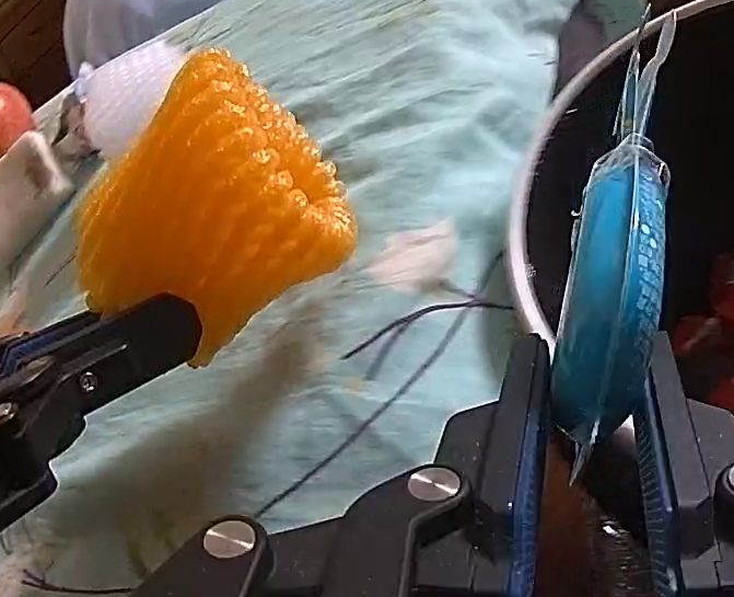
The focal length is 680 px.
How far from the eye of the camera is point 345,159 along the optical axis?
0.255 metres

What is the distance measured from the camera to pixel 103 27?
2.002ft

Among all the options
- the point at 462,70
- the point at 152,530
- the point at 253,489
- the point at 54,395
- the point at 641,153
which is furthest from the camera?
the point at 462,70

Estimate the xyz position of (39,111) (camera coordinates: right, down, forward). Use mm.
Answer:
(-346, -165, 615)

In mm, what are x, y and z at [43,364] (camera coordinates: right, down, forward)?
(-79, 18, 149)

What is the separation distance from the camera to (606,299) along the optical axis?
0.305 feet

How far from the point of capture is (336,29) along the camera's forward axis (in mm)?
332

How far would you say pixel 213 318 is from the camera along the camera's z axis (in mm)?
184

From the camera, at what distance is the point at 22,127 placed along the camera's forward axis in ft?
1.682

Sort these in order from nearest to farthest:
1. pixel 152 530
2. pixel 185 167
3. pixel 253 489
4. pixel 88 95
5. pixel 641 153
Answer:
pixel 641 153 < pixel 185 167 < pixel 253 489 < pixel 152 530 < pixel 88 95

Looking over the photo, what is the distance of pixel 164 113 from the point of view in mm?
173

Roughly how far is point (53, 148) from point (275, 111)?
0.320 metres

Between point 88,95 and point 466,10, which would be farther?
point 88,95

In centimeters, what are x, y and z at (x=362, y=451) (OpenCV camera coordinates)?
(-0.3, 4.1, 17.9)

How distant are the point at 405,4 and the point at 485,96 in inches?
3.39

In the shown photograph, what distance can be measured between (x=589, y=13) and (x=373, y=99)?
0.264m

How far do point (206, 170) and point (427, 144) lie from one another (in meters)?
0.096

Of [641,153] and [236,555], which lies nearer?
[236,555]

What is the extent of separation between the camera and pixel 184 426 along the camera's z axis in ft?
0.741

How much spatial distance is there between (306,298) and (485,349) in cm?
6.1

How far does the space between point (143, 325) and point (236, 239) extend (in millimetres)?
34

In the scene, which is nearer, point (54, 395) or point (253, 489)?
point (54, 395)

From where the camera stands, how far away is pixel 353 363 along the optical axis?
0.629 ft
